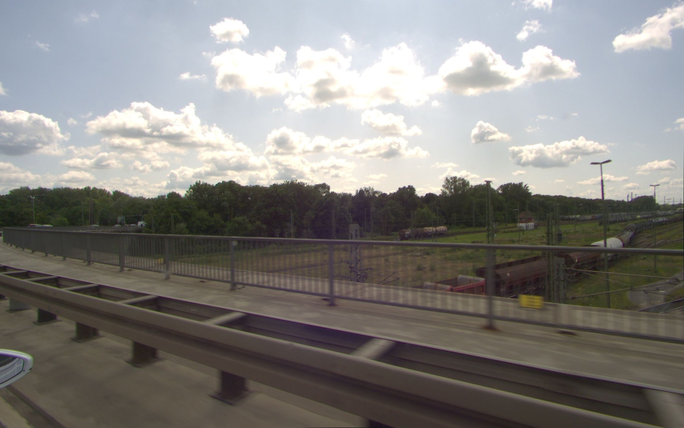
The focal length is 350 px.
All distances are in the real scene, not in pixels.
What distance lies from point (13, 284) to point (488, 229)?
184 feet

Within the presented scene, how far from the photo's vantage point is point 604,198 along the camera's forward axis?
22.4 meters

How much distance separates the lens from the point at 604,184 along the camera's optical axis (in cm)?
2242

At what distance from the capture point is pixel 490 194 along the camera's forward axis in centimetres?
5424

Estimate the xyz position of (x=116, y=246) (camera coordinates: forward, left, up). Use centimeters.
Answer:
(961, 620, -68)

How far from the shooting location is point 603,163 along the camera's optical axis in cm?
2238

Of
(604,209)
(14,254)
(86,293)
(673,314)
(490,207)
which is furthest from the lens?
(490,207)

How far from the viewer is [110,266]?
10196 mm

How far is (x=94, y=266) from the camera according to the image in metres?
10.3

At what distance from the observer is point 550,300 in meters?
33.3

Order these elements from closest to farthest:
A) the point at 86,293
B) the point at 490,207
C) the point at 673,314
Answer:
the point at 86,293
the point at 673,314
the point at 490,207

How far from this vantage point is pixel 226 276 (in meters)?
8.19

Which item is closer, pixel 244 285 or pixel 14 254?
pixel 244 285

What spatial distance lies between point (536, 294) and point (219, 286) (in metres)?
43.9

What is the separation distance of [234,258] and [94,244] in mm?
6701

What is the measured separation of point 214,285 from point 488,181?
53458 mm

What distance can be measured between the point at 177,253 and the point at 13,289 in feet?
10.3

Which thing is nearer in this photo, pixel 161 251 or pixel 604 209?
pixel 161 251

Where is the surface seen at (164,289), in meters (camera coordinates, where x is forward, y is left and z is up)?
(6.95, 3.54, -1.32)

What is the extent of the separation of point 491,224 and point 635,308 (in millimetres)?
21610

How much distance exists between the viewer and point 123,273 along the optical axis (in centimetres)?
910

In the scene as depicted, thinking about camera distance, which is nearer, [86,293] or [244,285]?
[86,293]

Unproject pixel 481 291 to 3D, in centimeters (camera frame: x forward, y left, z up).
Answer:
(3298, -1311, -642)
